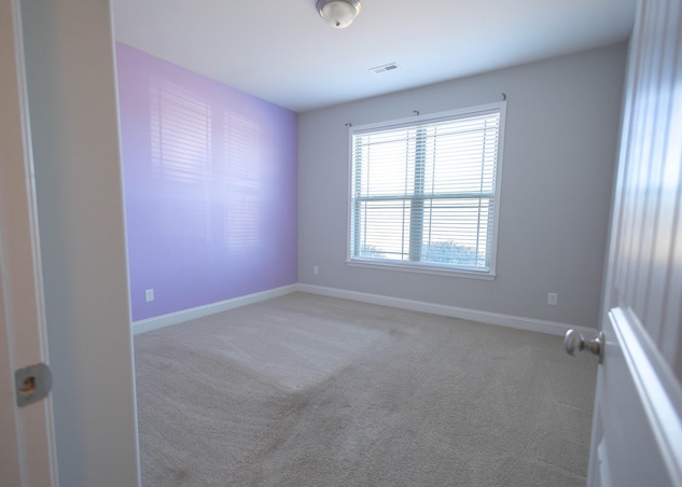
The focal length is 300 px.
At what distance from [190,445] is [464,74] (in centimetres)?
392

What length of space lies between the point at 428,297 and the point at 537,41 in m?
2.72

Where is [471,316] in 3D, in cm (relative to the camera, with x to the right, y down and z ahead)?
(149, 83, 341)

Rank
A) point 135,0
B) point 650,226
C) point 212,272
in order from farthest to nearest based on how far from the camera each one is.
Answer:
point 212,272, point 135,0, point 650,226

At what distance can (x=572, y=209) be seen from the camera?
9.37ft

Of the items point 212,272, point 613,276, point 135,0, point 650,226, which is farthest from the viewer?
point 212,272

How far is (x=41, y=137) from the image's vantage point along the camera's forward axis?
56 centimetres

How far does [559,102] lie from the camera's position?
2.85 metres

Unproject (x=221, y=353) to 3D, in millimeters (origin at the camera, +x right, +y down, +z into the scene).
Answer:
(-1010, 934, 2514)

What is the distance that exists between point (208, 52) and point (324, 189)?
2138 mm

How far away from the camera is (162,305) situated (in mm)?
3099

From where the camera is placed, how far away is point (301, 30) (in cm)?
246

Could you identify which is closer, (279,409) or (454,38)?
(279,409)

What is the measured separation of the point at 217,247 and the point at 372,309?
2.06 metres

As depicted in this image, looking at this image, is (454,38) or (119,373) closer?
(119,373)

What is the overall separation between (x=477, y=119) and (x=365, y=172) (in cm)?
148

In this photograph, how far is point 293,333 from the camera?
2984 millimetres

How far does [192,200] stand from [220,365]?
186cm

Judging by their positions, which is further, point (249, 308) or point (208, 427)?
point (249, 308)

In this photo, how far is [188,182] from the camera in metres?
3.23

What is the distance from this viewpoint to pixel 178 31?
248 cm

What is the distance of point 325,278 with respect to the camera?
14.8 ft

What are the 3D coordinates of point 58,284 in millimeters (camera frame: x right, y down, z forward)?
(-543, 80, 571)
